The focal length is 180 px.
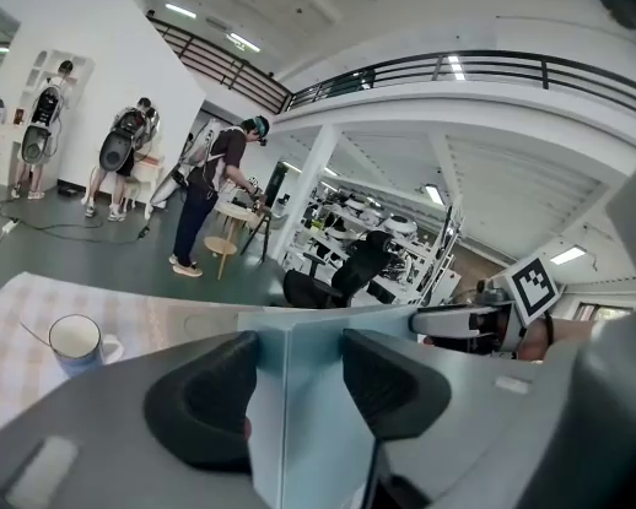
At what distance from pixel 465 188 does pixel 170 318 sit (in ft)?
13.636

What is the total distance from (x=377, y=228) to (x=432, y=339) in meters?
1.750

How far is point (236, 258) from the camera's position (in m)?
2.400

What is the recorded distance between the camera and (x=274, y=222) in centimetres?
263.9

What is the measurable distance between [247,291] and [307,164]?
6.795 ft

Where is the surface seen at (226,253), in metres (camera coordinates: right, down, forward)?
(-0.946, -0.004, 1.790)

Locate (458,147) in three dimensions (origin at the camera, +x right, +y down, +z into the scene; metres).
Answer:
(1.896, -1.370, 1.936)

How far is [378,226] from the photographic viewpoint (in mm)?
1874

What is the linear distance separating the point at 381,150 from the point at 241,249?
3172mm

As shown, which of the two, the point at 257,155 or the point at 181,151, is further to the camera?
the point at 257,155

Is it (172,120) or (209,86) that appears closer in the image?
(172,120)

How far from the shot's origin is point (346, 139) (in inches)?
129.15

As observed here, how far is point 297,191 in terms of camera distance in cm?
276.2

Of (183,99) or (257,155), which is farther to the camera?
(257,155)

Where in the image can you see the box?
[308, 418]

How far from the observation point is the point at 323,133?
2564mm

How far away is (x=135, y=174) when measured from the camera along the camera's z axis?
1640 millimetres

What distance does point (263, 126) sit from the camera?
1433 millimetres
